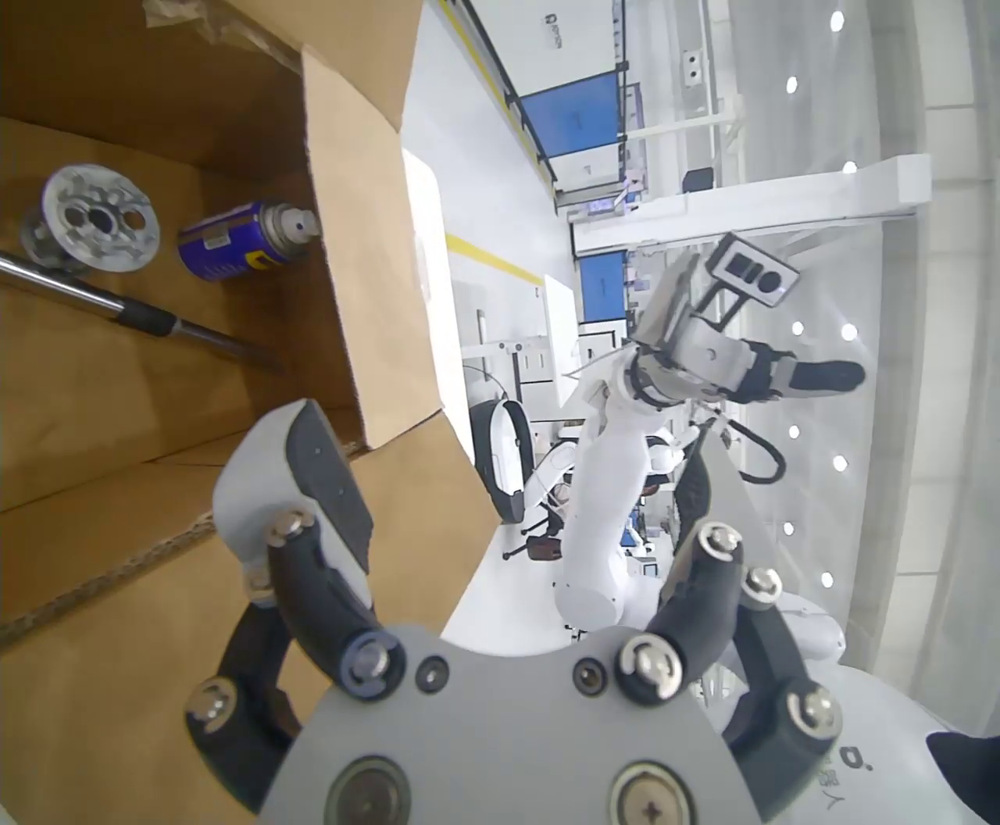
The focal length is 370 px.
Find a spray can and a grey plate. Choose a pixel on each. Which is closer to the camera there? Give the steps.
Spray can: pixel (229, 248), depth ~ 25.2 cm
Grey plate: pixel (508, 726), depth ~ 5.3 cm
Depths: 5.3 < 25.2
Closer to the camera: grey plate
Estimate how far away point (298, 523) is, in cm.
7.6
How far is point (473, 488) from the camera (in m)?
0.337
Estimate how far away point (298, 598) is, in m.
0.066
